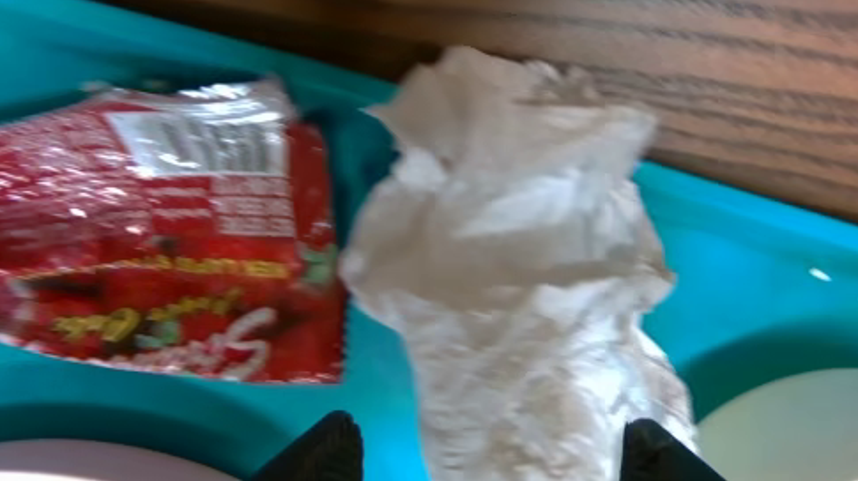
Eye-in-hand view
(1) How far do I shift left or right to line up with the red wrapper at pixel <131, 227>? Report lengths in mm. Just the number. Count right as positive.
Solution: -78
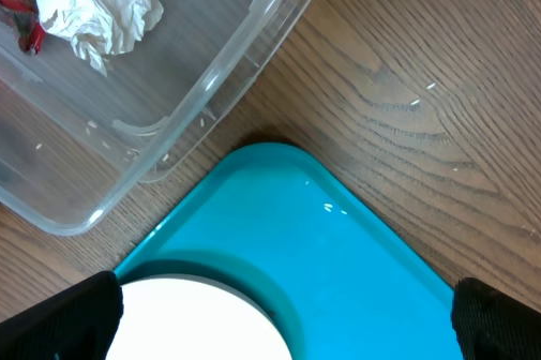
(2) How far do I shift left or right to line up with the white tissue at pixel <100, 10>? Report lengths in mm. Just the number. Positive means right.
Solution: -102
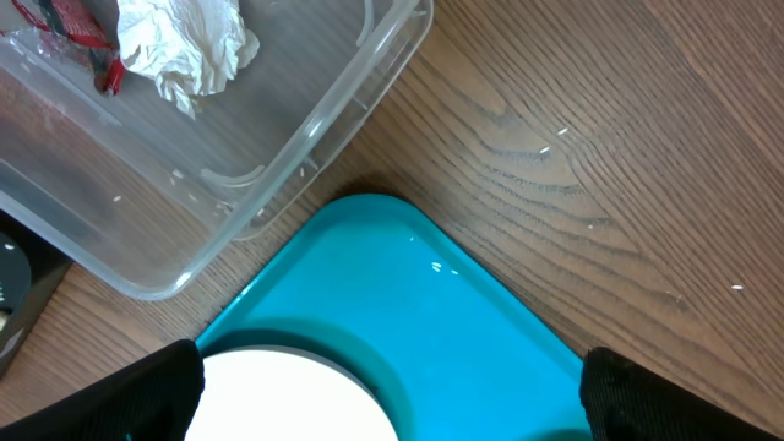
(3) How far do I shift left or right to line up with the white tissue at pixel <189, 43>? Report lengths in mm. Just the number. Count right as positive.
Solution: -99
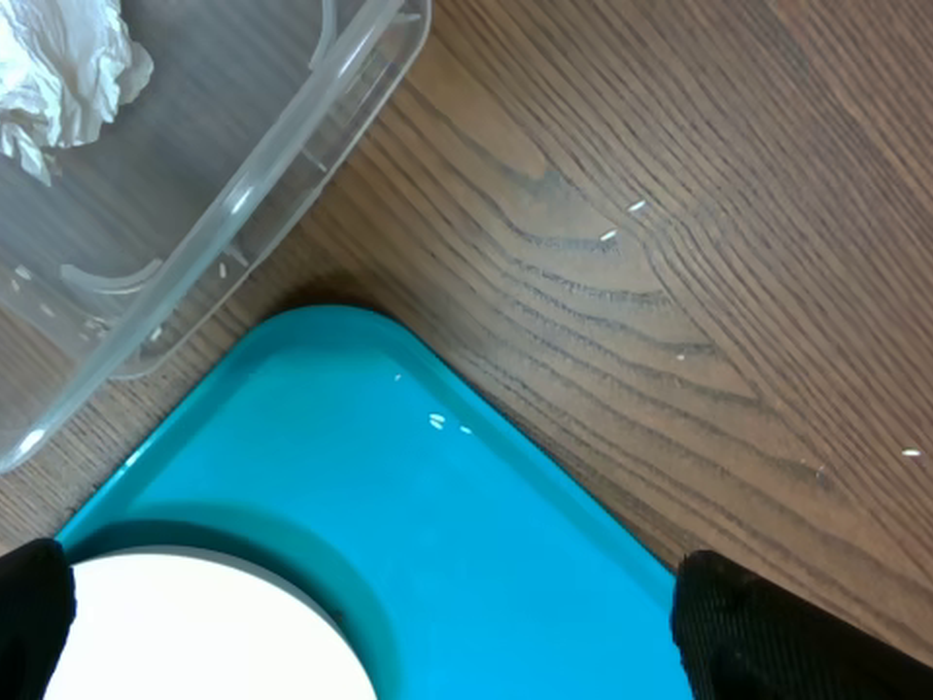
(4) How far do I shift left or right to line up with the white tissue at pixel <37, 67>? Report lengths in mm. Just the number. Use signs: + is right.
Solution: -101
